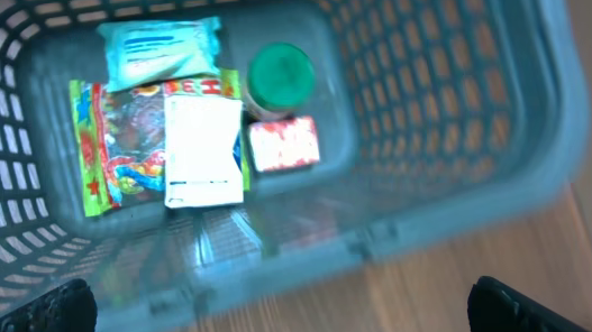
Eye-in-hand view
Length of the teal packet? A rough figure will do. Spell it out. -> Five inches
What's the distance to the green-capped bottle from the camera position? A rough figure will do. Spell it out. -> Fourteen inches
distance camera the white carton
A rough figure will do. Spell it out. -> Fifteen inches
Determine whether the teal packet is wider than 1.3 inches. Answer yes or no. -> Yes
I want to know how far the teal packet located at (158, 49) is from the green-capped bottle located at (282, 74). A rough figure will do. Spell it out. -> Five inches
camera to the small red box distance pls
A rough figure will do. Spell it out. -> Sixteen inches
